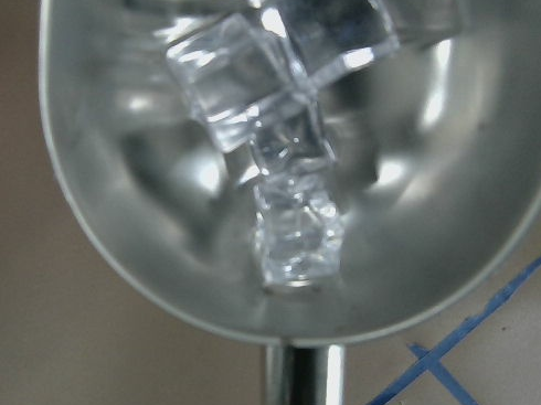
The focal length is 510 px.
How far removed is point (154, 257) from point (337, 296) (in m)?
0.038

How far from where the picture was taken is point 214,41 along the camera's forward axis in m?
0.115

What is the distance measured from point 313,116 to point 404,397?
1.090ft

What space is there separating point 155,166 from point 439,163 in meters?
0.065

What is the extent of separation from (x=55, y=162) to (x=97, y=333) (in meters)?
0.268

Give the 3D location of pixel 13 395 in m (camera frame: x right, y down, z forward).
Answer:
(-0.179, 0.135, 0.350)

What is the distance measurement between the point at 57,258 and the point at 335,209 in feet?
0.913

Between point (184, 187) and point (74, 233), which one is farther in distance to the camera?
point (74, 233)

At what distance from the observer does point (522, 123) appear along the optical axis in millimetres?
117

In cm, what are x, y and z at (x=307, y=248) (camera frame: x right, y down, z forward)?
(0.7, 0.9, 10.4)

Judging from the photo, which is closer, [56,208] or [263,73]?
[263,73]

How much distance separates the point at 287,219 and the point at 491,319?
0.331 m

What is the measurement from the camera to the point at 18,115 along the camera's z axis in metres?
0.318

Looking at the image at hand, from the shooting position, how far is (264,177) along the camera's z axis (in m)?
0.111

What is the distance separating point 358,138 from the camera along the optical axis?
0.118 metres

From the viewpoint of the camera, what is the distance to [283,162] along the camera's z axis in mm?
111

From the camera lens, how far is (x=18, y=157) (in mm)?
323

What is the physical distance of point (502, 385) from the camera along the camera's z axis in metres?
0.395

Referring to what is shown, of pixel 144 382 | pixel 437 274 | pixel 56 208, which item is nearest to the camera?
pixel 437 274

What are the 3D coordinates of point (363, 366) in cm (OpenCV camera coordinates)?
(6.8, 12.1, 37.9)

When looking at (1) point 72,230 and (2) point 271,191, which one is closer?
(2) point 271,191

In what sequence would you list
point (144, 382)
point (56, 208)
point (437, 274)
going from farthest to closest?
point (144, 382) → point (56, 208) → point (437, 274)

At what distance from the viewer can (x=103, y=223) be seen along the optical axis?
10.9 cm
